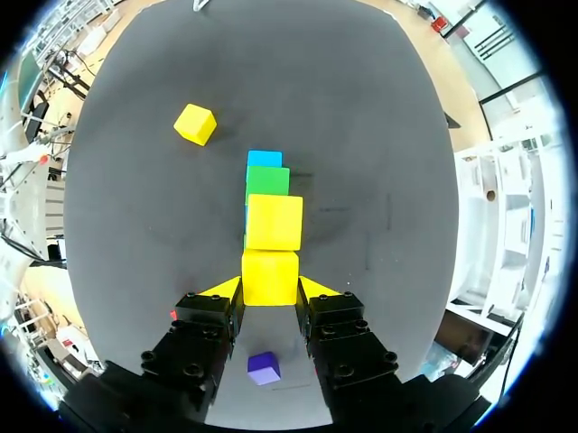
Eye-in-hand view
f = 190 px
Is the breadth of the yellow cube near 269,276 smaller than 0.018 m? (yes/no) no
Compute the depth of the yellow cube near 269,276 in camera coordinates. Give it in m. 0.098 m
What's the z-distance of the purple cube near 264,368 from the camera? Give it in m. 0.160 m
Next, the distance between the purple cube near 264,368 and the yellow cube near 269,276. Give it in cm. 15.6 cm
